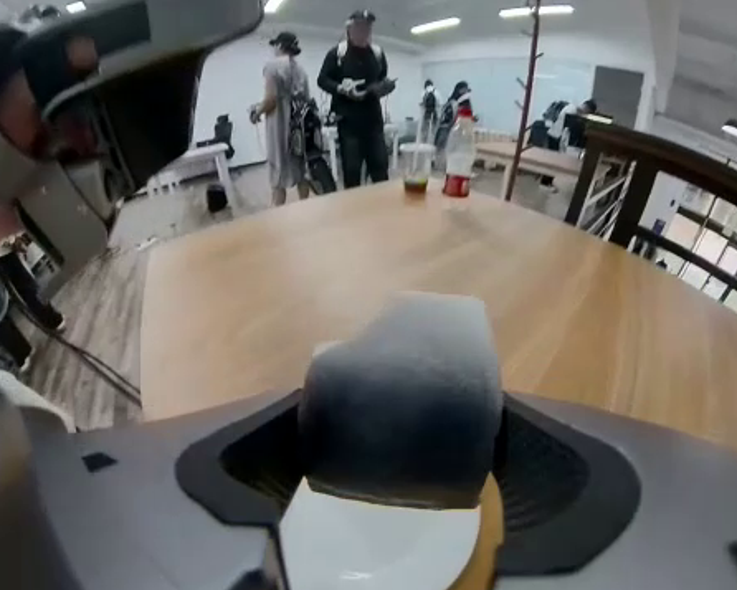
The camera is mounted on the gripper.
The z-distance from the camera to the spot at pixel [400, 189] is 65.1 cm.
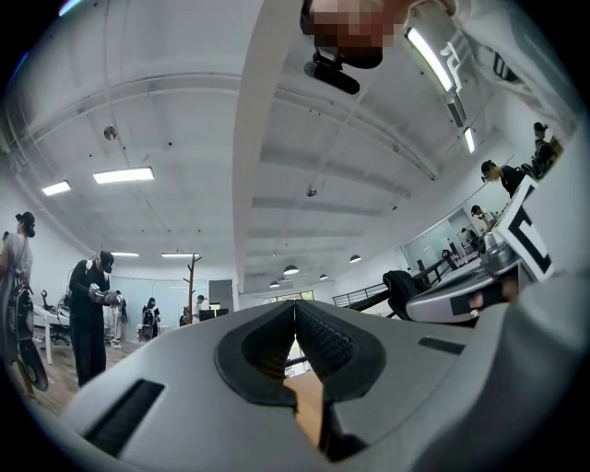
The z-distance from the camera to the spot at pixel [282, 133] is 218.0 cm.
